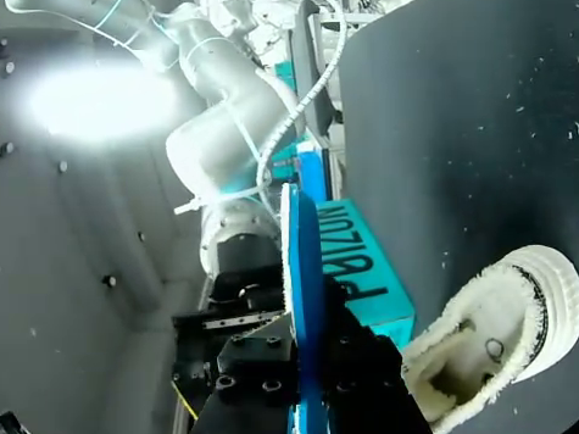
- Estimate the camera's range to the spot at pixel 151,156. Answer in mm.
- around 3555 millimetres
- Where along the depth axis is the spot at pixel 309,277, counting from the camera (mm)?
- around 94 millimetres
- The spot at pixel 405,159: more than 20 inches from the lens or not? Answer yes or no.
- no
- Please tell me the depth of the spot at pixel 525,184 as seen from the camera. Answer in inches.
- around 4.2 inches
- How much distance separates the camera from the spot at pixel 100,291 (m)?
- around 2.349 metres
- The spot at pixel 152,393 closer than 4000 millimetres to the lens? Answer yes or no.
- yes
